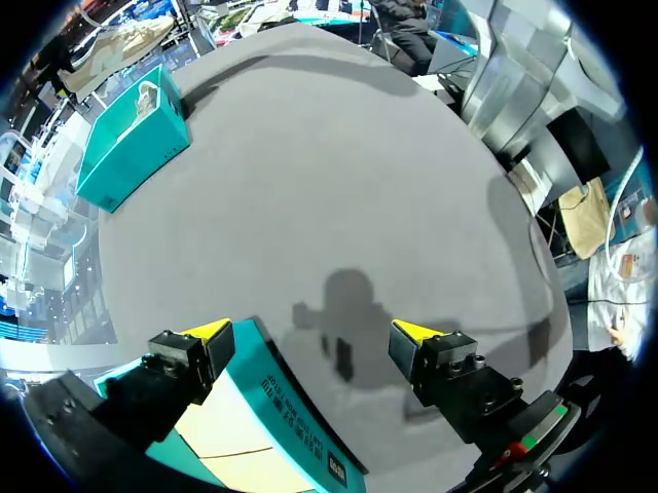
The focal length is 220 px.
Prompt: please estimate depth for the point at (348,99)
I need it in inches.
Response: 16

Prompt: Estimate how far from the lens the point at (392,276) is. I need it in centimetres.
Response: 32

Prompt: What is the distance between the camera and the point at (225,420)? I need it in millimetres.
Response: 147

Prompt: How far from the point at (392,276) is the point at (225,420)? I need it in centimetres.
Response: 29

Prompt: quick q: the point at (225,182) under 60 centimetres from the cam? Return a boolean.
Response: true

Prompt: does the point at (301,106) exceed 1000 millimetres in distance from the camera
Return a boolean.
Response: false

